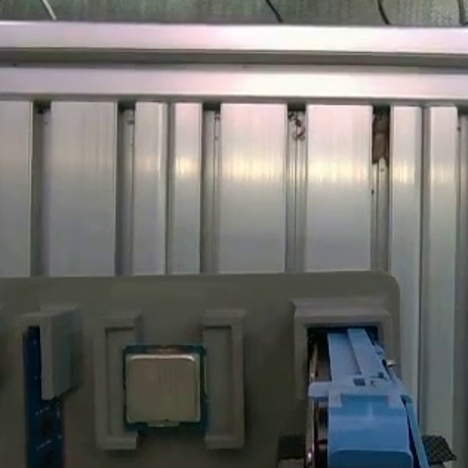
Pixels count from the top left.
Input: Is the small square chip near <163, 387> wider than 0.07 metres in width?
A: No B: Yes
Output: A
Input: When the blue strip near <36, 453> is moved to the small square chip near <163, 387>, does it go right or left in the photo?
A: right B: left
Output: A
